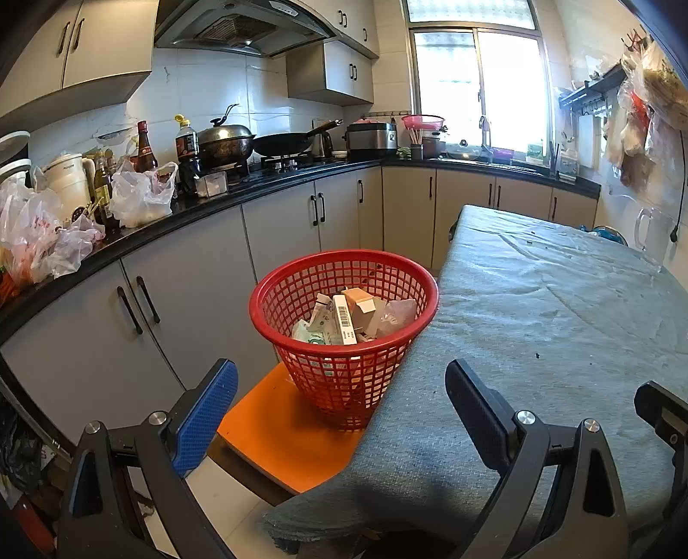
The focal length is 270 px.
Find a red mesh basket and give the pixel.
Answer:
(344,274)

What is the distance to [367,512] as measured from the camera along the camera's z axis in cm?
10.5

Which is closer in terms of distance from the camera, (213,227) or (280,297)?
(280,297)

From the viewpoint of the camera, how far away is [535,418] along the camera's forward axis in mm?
61

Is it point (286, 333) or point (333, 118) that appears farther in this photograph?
point (333, 118)

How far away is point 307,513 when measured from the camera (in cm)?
11.1

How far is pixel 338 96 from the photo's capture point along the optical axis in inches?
61.92

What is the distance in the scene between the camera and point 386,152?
1582mm

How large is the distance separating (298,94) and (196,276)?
1423mm

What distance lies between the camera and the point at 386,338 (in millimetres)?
214

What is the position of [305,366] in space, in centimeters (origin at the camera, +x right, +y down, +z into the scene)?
(-3.6, 8.3, 24.1)

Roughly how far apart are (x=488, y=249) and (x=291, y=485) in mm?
449

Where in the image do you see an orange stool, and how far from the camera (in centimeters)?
[279, 430], 31.9 centimeters

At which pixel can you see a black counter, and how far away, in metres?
(241, 193), 0.710 metres

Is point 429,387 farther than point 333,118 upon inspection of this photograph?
No

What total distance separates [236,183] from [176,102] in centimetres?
61.5

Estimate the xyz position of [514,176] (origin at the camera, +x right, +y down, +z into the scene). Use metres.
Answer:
(0.993, -0.610, 1.231)

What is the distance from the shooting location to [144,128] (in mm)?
521

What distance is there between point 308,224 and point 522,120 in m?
1.883

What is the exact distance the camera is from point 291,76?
1341mm
